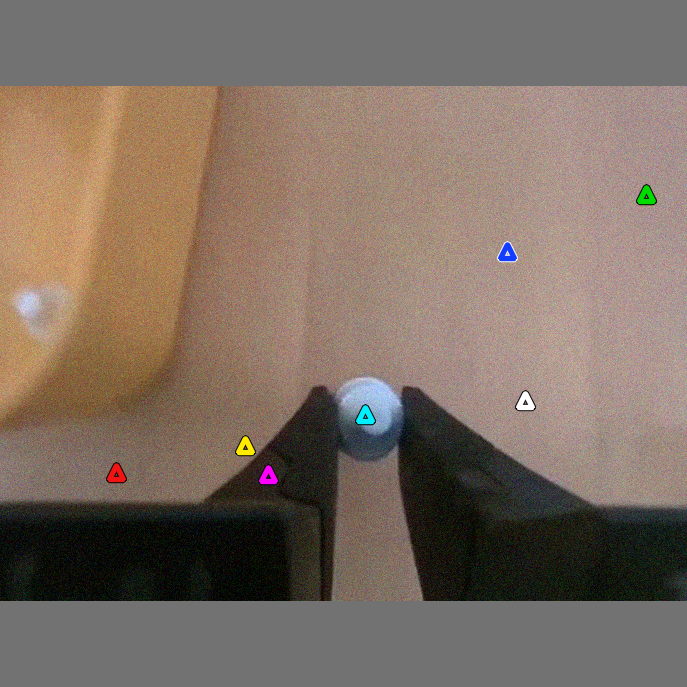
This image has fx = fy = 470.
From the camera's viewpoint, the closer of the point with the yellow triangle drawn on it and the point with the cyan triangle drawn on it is the point with the cyan triangle drawn on it.
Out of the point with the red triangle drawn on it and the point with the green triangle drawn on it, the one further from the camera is the point with the green triangle drawn on it.
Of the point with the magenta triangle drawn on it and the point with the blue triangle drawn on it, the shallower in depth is the point with the magenta triangle drawn on it.
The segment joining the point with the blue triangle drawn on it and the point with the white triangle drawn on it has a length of 2.0 inches.
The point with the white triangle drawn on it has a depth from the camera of 5.9 inches.
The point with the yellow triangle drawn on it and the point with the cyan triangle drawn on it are 2.6 inches apart.
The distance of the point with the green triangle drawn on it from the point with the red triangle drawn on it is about 7.9 inches.
